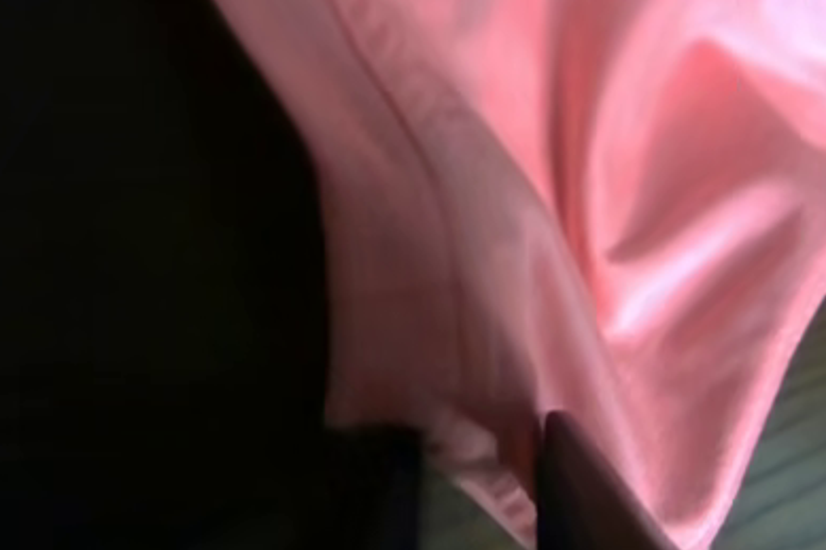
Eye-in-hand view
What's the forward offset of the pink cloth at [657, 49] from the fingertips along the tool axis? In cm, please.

5.5 cm.

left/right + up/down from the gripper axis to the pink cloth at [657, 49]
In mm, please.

It's 35 mm right and 42 mm up in the gripper's frame.

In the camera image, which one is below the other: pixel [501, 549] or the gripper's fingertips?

In the camera image, pixel [501, 549] is below the gripper's fingertips.

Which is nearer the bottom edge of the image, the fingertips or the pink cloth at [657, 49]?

The fingertips are nearer the bottom of the image than the pink cloth at [657, 49].

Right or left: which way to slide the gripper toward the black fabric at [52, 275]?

That's left.

